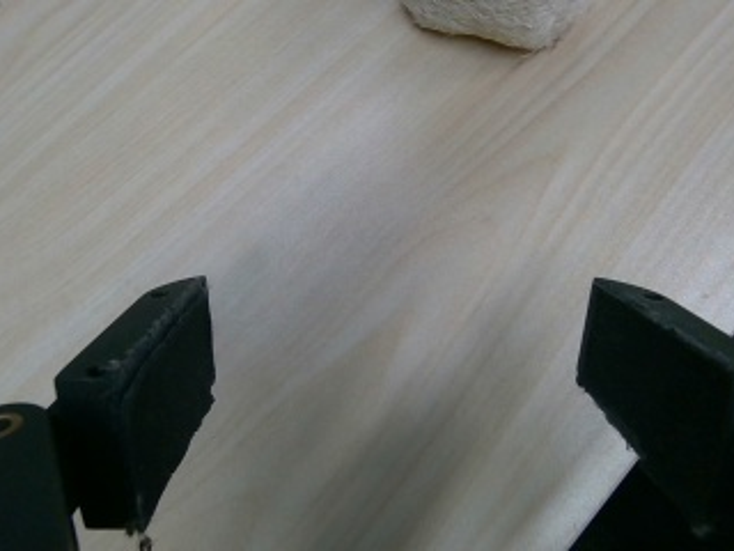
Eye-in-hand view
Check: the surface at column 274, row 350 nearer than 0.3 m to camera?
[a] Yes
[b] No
[a] Yes
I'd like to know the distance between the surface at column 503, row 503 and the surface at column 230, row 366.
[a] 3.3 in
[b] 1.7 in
[a] 3.3 in
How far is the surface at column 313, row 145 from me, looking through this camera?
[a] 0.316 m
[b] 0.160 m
[b] 0.160 m
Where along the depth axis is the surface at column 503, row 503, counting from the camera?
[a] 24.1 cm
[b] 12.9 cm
[b] 12.9 cm
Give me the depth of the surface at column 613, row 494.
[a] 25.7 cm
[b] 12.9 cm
[b] 12.9 cm
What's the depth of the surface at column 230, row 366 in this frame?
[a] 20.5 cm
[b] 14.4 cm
[b] 14.4 cm
